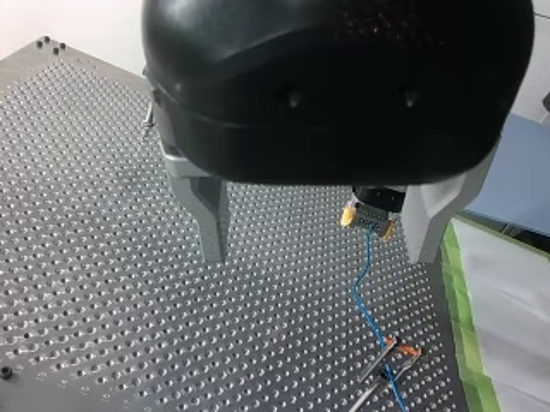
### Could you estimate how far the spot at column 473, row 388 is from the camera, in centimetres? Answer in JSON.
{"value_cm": 67.4}

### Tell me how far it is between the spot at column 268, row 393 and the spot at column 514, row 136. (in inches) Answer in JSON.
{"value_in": 44.4}

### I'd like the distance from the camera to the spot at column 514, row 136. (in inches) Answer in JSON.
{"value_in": 54.7}

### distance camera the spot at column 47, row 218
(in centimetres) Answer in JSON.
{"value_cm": 62.3}

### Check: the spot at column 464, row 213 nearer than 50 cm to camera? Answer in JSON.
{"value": false}

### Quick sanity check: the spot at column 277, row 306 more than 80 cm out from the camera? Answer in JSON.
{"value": false}

